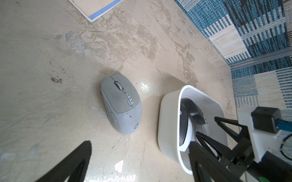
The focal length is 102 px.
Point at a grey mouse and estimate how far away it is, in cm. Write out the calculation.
Location: (121, 103)
Endpoints: (115, 74), (131, 133)
Size in the image = √((131 − 115)² + (133 − 74)²) = 61 px
Physical size ≈ 10.2 cm
Distance from the camera = focal length × physical size ÷ size in the image = 102 × 10.2 ÷ 61 = 17.1 cm
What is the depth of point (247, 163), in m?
0.187
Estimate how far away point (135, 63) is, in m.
0.235
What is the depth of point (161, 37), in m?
0.310
